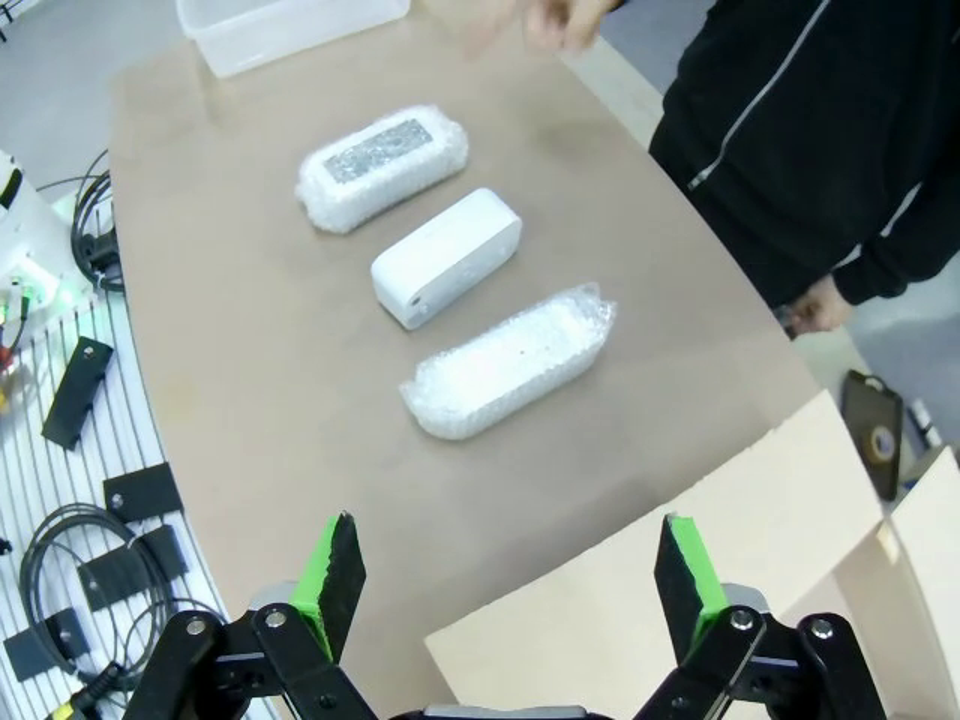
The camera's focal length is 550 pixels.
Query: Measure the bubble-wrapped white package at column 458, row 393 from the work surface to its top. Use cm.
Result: 7.9
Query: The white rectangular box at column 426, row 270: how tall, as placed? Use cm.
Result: 7.1
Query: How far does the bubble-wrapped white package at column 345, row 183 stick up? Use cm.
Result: 5.2
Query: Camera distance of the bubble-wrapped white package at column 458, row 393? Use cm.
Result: 38.9
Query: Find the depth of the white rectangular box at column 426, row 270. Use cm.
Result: 43.1
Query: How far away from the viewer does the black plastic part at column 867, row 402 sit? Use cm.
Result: 148.4
